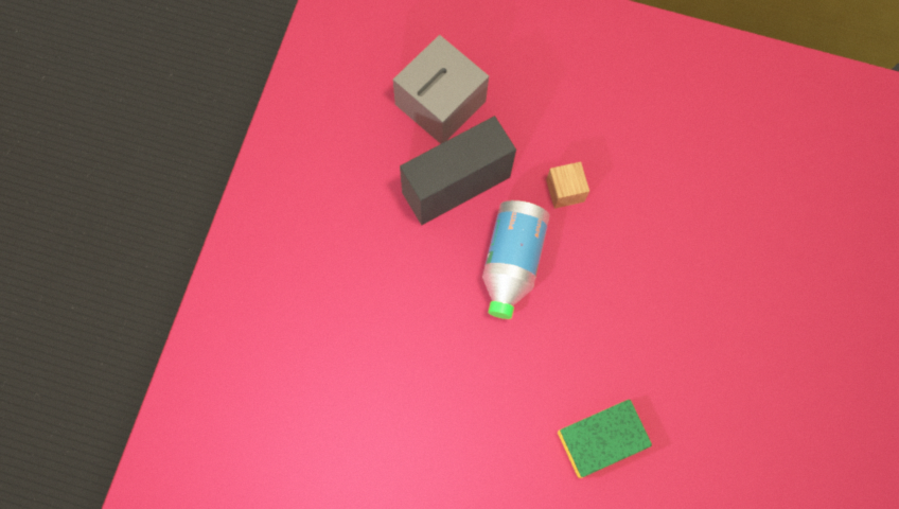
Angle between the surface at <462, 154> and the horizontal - 0°
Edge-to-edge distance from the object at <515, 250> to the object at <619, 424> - 147 millimetres
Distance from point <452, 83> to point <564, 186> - 196 millimetres
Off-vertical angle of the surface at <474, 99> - 1°
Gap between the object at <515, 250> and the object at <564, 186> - 25 millimetres
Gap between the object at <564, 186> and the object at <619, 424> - 265 millimetres
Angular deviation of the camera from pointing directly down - 16°
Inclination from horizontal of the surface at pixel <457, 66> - 0°
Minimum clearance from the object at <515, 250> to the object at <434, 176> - 35 millimetres
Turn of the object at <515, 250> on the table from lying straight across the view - 76°
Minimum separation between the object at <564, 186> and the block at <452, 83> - 135 millimetres
